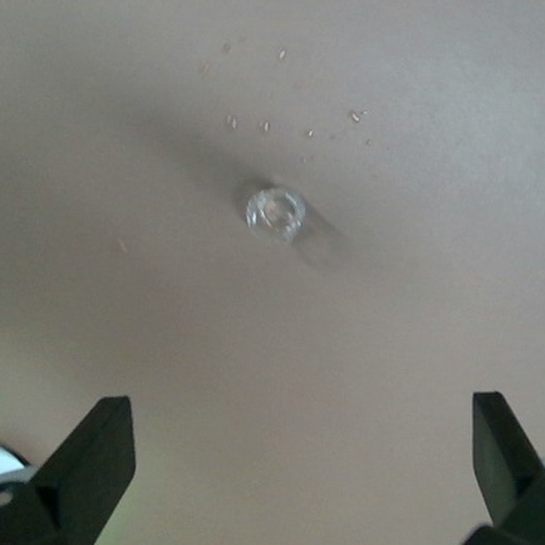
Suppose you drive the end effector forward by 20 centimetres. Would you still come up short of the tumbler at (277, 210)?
yes
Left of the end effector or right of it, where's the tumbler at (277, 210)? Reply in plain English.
To grasp the tumbler at (277, 210), the jaws have to slide left.
